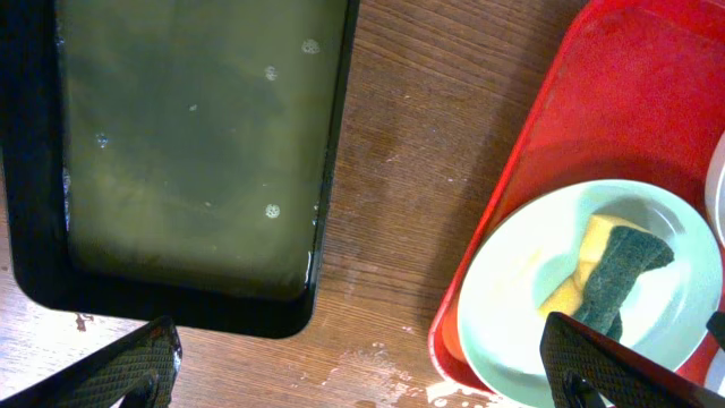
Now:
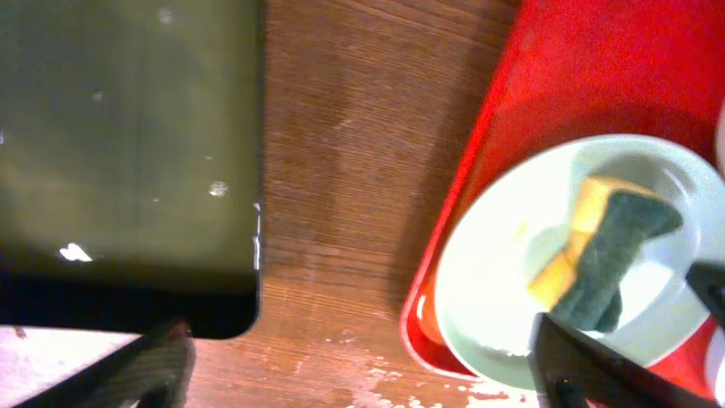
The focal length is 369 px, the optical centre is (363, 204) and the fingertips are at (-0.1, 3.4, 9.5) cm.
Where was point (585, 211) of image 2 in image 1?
[590, 243]
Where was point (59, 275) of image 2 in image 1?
[129, 274]
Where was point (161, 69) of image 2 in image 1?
[248, 106]
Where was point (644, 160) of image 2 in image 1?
[641, 203]
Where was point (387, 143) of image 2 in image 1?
[428, 176]
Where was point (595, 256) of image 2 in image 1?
[599, 283]
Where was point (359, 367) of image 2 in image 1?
[384, 380]
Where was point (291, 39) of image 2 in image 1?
[358, 87]
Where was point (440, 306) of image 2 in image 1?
[461, 323]
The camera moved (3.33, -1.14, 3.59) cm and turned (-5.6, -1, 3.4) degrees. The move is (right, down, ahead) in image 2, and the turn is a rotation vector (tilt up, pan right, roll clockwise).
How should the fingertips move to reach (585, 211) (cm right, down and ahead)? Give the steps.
Same point in image 1: (590, 243)
Lens distortion: small
Corrected for the turn = (590, 243) rotated by (5.6, 1, -3.4) degrees = (599, 193)
Parallax in y = 193 − 211 = -18 px
Pixels from centre = 193 − 204 = -11 px
Depth = (focal length × move down − pixels from centre × move ahead) / parallax = (369 × (-1.14) − (-11) × 3.59) / (-18) = (-420.66 − (-39.49)) / (-18) = -381.17 / (-18) = 21.2 cm
Right of the camera = (x − centre x) × depth / focal length = (585 − 363) × 21.2 / 369 = 12.8 cm
Down from the camera = (y − centre y) × depth / focal length = (211 − 204) × 21.2 / 369 = 0.4 cm
Offset = (right, down, depth) − fingertips = (12.8, 0.4, 21.2) − (-0.1, 3.4, 9.5) = (12.9, -3.0, 11.7) cm
Is that point where the fingertips would close? no
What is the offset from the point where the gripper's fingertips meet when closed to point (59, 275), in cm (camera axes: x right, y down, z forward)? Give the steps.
Same point in image 1: (129, 274)
Lens distortion: small
Corrected for the turn = (129, 274) rotated by (5.6, 1, -3.4) degrees = (145, 250)
Parallax in x = 145 − 59 = 86 px
Pixels from centre = 145 − 363 = -218 px
Depth = (focal length × move right − pixels from centre × move ahead) / parallax = (369 × 3.33 − (-218) × 3.59) / 86 = (1228.77 − (-782.62)) / 86 = 2011.39 / 86 = 23.4 cm
Right of the camera ≈ -19.5 cm
Down from the camera ≈ 4.6 cm
Offset = (right, down, depth) − fingertips = (-19.5, 4.6, 23.4) − (-0.1, 3.4, 9.5) = (-19.4, 1.2, 13.9) cm
Is that point where the fingertips would close? no
